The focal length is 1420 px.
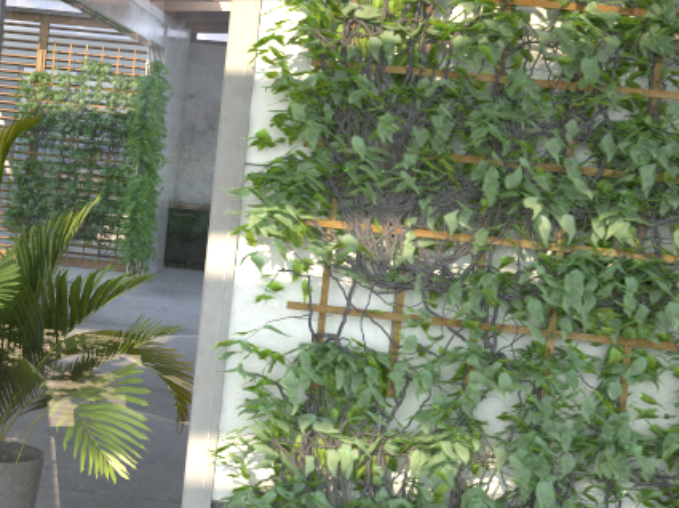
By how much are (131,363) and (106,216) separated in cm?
42

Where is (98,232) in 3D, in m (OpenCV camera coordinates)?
(-0.67, -0.06, 3.92)

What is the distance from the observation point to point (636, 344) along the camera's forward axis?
12.4ft

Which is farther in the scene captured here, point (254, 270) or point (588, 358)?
point (588, 358)

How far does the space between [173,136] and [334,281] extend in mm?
601

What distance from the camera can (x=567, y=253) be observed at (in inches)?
149

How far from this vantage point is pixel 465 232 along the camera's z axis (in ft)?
12.8

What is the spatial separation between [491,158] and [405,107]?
0.97 feet

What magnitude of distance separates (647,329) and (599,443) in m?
0.32

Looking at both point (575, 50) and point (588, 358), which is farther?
point (588, 358)

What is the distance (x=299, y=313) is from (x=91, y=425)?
2.19 ft

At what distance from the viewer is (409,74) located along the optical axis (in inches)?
147

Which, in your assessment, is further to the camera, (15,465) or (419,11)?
(15,465)

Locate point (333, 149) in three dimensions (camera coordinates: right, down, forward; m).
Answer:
(-0.02, -0.28, 3.73)

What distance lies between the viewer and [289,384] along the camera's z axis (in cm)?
367

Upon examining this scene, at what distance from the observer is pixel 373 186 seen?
3751 mm

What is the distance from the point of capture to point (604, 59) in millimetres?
3875

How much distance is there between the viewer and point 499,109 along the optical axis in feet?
12.2

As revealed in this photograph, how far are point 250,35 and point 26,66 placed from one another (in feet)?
2.09

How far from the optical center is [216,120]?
12.8 ft

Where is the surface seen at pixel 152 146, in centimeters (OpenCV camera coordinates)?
(-52, -30, 391)
